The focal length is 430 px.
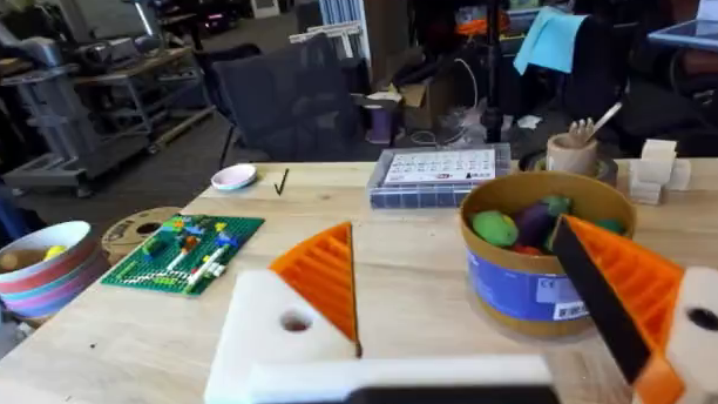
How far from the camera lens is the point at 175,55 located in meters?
3.866

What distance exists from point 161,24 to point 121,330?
458.6 cm

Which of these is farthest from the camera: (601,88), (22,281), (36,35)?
(36,35)

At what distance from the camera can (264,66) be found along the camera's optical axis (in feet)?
4.973

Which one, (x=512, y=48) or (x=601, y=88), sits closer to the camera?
(x=601, y=88)

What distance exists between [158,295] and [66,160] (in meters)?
3.505

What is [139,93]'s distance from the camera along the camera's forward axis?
12.128ft

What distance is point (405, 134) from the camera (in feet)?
10.309

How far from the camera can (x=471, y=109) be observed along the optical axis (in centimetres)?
316.3

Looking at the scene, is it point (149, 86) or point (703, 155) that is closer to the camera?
point (703, 155)

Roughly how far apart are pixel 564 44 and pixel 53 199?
3.472m

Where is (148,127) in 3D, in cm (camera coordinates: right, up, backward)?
(-181.1, 63.9, -367.1)

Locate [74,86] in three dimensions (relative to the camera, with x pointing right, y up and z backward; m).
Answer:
(-2.238, 0.908, -3.356)

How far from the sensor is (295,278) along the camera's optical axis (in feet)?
0.436

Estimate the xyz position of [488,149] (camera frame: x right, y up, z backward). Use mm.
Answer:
(191, 77, -630)

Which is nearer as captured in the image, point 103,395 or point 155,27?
point 103,395

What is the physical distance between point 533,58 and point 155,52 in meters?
3.471

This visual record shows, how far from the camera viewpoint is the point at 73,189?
3.274 metres

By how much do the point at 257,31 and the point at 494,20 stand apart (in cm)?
440.3

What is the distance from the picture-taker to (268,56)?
59.77 inches

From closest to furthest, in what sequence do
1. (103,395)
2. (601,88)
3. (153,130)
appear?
(103,395)
(601,88)
(153,130)

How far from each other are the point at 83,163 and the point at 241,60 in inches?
96.91

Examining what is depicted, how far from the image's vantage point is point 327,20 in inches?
139.03
